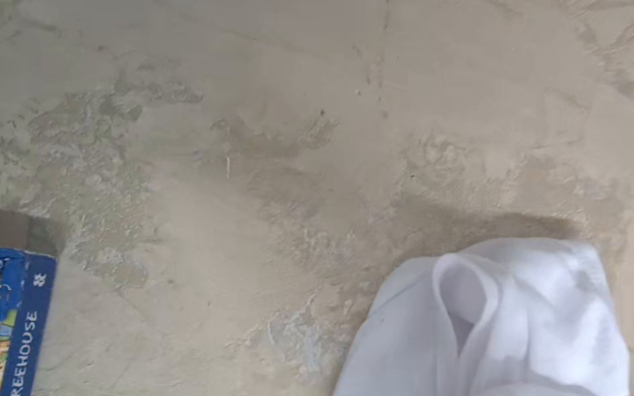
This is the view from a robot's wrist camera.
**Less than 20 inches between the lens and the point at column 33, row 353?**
Yep.

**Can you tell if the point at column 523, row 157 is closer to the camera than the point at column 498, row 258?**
Nope.

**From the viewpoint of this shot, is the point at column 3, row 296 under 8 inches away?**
Nope.

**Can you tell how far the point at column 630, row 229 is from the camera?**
9.5 inches.

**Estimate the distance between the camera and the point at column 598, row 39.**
10.9 inches.

